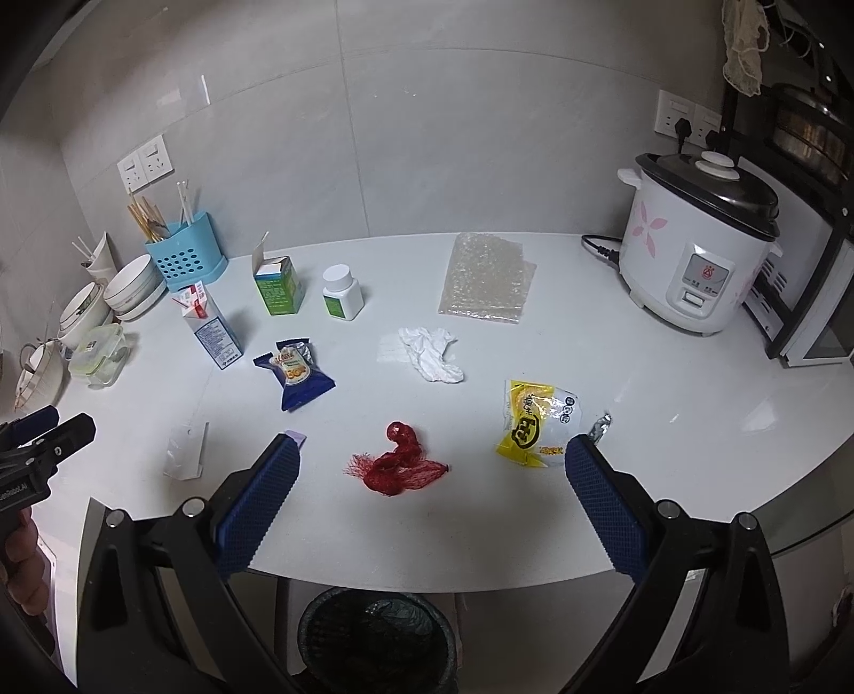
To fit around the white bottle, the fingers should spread 0.048 m.
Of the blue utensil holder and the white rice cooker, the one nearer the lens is the white rice cooker.
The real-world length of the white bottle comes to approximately 0.074 m.
